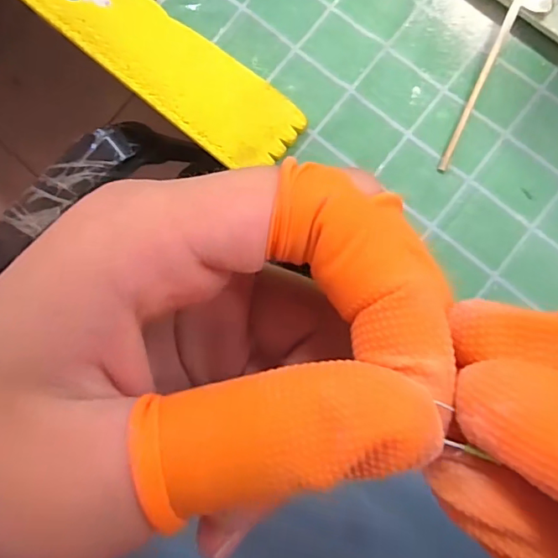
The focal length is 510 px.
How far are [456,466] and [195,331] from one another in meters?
0.069

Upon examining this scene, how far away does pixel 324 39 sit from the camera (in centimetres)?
31.8

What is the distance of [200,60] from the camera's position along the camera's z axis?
0.309 m

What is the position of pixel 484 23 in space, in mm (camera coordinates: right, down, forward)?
(137, -170, 312)

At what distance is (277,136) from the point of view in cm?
31.2

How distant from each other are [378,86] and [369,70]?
12 millimetres

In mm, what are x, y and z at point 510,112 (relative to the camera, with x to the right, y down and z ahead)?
(151, -110, 319)

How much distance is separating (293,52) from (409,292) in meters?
0.271

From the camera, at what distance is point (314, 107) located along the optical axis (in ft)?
1.049

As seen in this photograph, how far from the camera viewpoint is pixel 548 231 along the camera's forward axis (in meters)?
0.323

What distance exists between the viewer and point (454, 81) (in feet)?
1.042

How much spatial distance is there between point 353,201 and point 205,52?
0.255m

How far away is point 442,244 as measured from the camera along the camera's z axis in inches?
12.69

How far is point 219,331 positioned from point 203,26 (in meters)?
0.264

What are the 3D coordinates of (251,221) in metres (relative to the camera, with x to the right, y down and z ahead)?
(-0.006, -0.012, 0.098)

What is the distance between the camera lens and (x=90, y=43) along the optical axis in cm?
31.1

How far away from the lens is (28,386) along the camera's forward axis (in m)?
0.098

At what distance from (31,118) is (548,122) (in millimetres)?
1057
